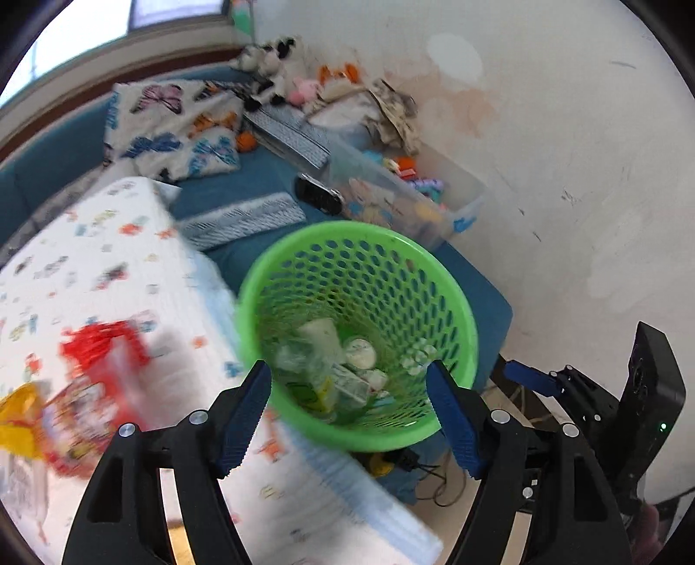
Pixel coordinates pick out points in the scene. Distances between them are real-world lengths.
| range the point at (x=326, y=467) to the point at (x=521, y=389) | 107.8 centimetres |
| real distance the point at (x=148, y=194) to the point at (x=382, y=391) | 51.1 centimetres |
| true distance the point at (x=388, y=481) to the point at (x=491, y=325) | 53.3 centimetres |
